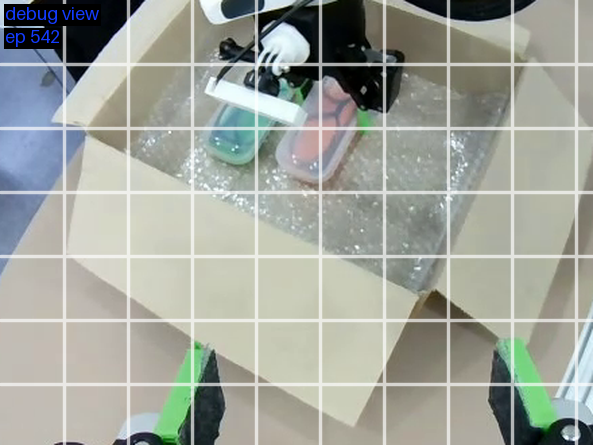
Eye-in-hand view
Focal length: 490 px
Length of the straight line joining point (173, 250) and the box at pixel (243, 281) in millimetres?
72 millimeters.
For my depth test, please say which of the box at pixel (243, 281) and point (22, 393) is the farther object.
Point (22, 393).
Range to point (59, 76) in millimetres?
1854 millimeters.
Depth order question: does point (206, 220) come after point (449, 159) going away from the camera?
No.
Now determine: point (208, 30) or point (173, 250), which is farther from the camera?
Point (208, 30).
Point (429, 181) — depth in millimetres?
475 millimeters.
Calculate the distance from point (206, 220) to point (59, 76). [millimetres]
1834 millimeters.
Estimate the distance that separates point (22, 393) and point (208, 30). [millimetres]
466 millimeters.
